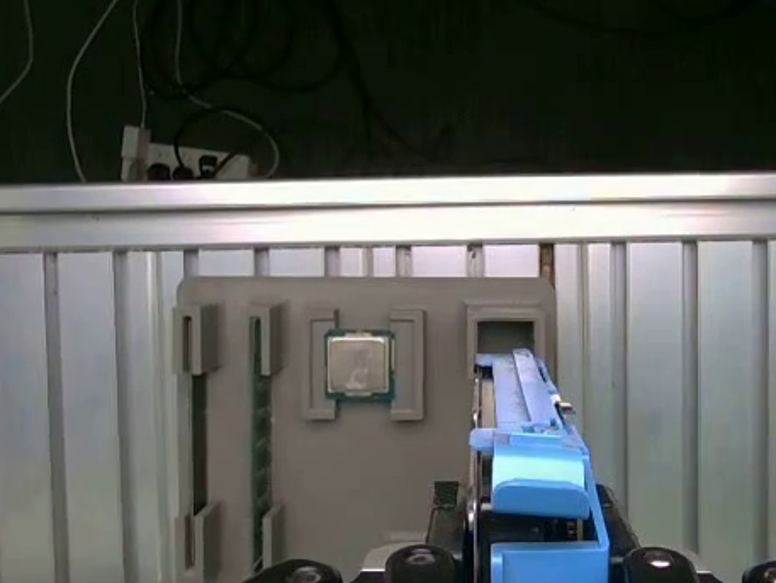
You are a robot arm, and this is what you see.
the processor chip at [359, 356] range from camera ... 35.6 cm
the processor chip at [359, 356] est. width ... 3.4 cm
